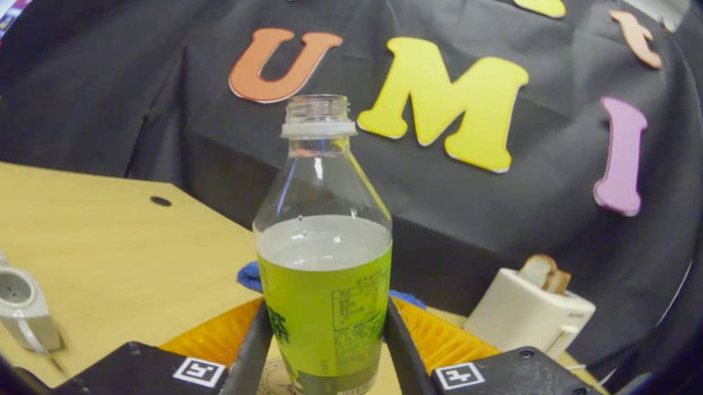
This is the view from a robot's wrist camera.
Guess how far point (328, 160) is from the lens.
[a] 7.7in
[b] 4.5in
b
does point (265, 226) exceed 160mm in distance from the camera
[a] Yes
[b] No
b
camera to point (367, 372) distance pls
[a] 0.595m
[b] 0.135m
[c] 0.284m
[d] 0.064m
b
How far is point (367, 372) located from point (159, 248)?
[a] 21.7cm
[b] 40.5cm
b
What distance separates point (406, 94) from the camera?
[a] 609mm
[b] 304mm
a
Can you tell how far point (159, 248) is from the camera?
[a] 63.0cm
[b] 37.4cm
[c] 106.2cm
b
